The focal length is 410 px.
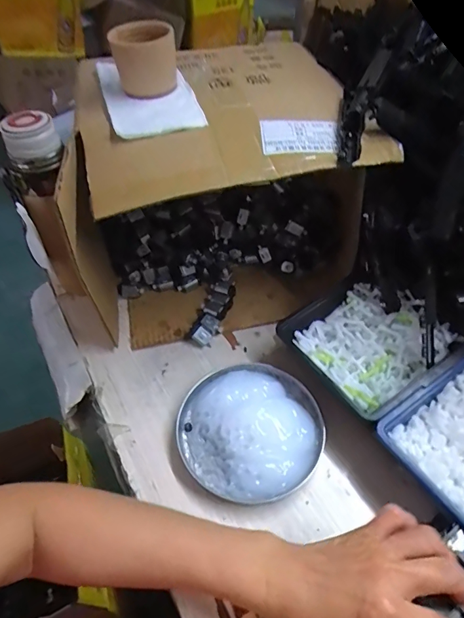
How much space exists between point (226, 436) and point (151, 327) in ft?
0.601

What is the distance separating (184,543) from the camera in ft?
0.958

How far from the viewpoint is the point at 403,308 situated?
454 millimetres

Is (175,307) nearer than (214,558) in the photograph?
No

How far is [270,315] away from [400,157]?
24.6 cm

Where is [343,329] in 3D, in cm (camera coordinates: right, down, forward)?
(12.7, 2.4, 46.9)

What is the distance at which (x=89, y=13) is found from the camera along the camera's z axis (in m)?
1.586

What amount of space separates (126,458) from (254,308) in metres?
0.246

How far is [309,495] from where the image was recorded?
15.26 inches

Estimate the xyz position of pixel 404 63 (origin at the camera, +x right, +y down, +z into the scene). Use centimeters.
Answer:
(18.3, -26.2, 43.6)

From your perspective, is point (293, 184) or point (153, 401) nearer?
point (153, 401)

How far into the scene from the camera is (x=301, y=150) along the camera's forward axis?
0.378m

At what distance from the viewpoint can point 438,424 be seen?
37.2 cm

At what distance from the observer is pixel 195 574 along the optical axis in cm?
28.3

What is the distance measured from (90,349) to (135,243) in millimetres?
146

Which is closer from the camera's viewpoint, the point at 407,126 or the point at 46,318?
the point at 407,126

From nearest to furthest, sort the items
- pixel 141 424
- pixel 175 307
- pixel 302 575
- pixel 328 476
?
pixel 302 575
pixel 328 476
pixel 141 424
pixel 175 307

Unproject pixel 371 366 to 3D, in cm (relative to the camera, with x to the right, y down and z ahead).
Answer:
(15.0, 6.2, 44.0)

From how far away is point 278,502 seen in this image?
1.245ft

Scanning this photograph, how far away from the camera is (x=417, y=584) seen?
25.0cm

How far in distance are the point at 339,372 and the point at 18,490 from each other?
1.029 feet

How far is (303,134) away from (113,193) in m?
0.187

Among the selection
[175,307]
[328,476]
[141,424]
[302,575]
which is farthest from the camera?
[175,307]
